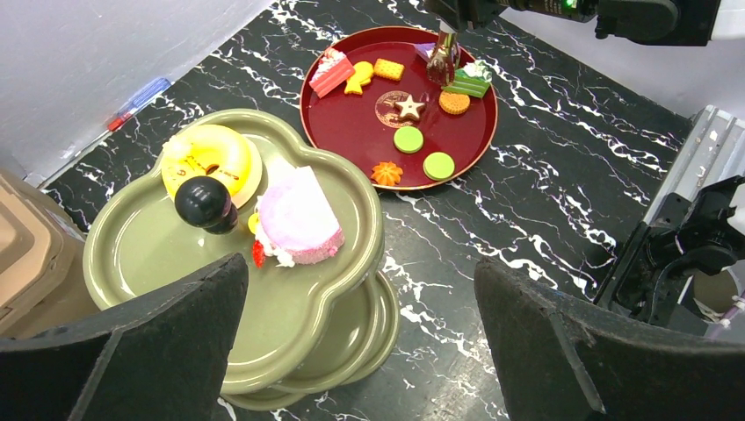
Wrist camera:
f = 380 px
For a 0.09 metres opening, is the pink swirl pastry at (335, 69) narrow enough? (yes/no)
yes
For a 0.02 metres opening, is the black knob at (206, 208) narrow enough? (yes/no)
no
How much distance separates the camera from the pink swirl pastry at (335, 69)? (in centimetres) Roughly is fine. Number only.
58
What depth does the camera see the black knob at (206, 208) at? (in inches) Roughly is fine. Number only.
8
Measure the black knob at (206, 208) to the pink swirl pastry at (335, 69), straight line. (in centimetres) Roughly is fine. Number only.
44
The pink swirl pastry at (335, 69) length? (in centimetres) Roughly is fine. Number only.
7
